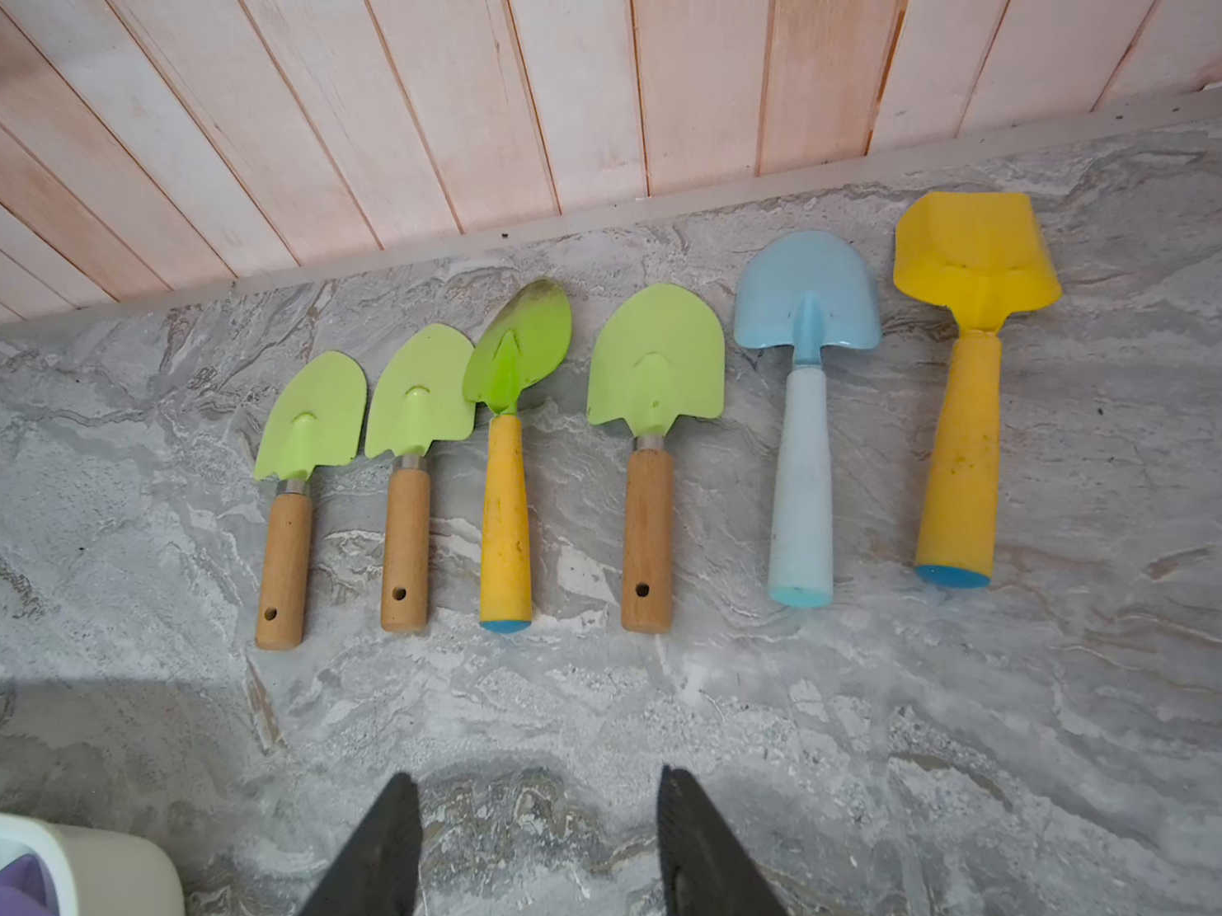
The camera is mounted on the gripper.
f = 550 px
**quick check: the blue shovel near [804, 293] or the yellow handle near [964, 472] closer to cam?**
yellow handle

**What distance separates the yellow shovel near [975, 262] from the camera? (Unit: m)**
0.254

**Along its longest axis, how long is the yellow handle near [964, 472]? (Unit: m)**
0.106

